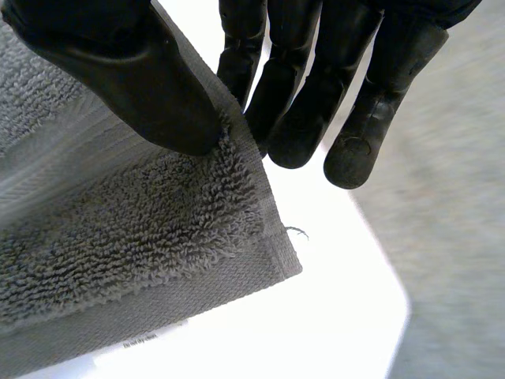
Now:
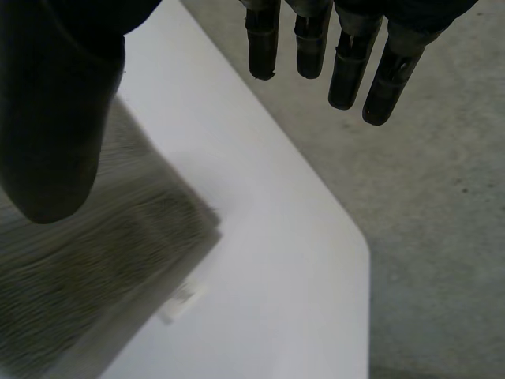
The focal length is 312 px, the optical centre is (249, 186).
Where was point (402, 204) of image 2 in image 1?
[449, 276]
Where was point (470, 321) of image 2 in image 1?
out of view
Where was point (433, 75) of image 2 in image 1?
[498, 161]
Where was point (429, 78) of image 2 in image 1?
[493, 164]
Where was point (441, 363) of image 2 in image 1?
out of view
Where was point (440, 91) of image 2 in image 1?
[504, 177]
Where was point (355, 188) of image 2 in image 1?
[404, 250]
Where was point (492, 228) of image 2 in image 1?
out of view
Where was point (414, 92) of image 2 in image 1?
[476, 174]
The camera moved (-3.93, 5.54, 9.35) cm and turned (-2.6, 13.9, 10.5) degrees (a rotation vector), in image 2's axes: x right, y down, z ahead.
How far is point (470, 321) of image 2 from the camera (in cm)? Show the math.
In image 1: out of view, so can't triangulate
Depth by eye ≈ 67.3 cm
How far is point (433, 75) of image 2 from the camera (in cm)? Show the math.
In image 1: (498, 161)
Lens distortion: small
With the camera's turn undone = (498, 161) rotated by (2.6, -13.9, -10.5) degrees = (386, 118)
Parallax in x = 386 - 433 = -47 px
Pixels from centre = 386 - 249 = 137 px
Depth = (focal length * move right - pixels from centre * move ahead) / parallax = (312 * (-3.93) - 137 * 9.35) / (-47) = (-1226.16 - 1280.95) / (-47) = -2507.11 / (-47) = 53.3 cm
